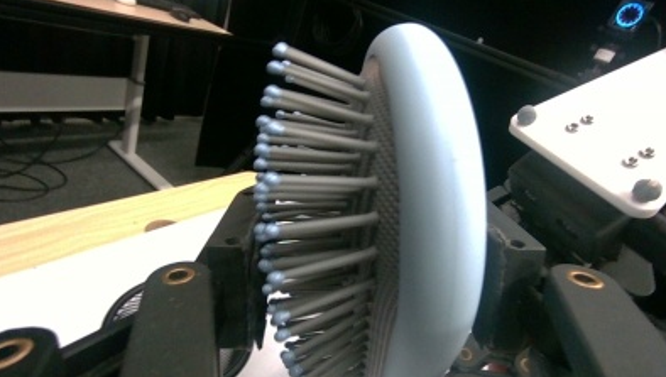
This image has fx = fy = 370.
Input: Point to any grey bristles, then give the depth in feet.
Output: (322,207), 0.3 feet
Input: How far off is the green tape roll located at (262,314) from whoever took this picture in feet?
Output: I can't answer that: there isn't a green tape roll in the photo.
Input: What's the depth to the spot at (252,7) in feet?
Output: It's about 4.7 feet away.
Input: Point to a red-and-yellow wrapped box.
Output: I don't see the red-and-yellow wrapped box anywhere in the frame.
